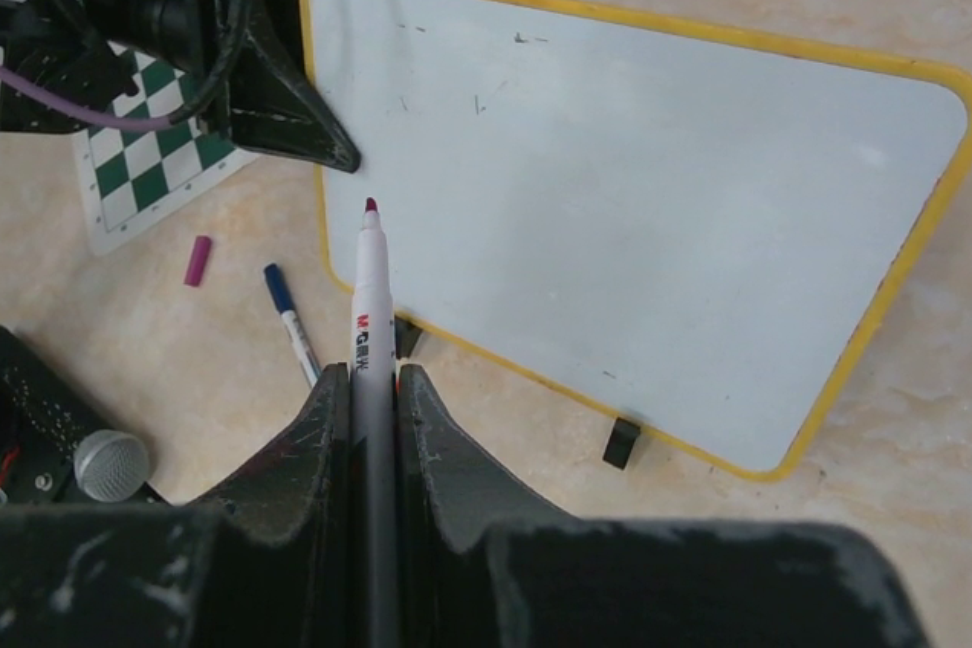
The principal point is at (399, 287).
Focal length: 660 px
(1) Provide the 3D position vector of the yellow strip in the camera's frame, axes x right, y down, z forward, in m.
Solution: 0.156, -0.076, 0.219
